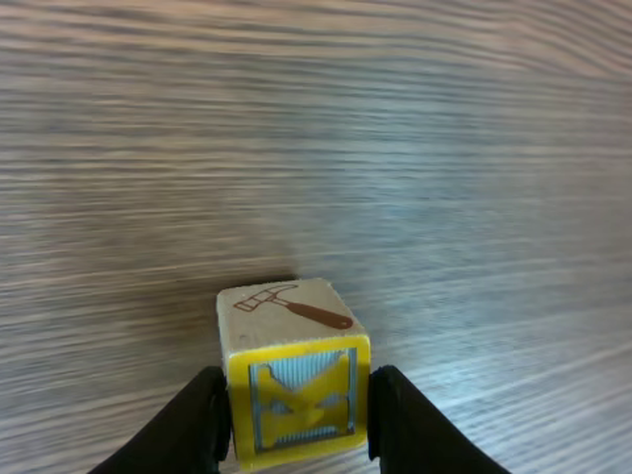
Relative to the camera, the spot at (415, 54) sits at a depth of 5 in.
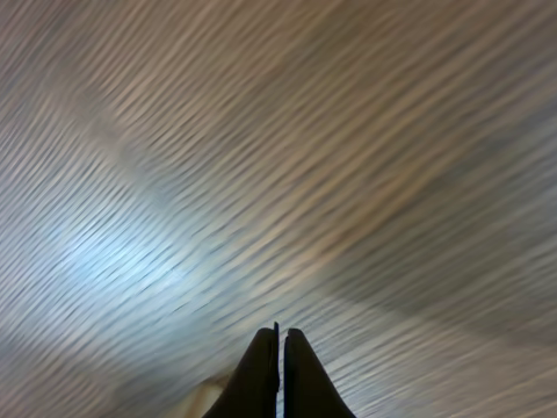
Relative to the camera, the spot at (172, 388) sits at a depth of 5 in.
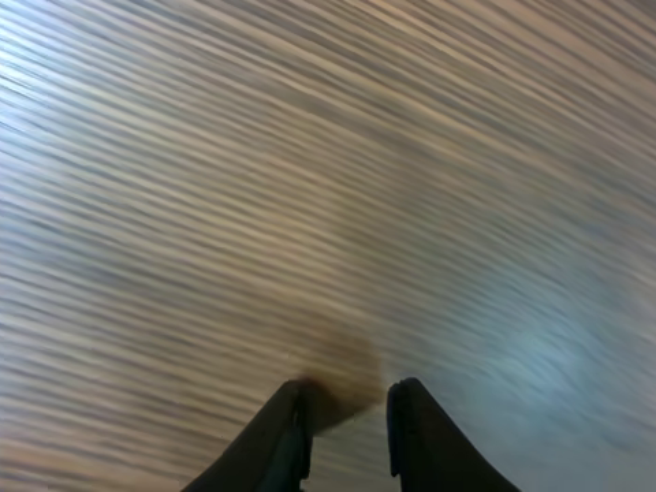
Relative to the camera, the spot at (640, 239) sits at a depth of 4 in.
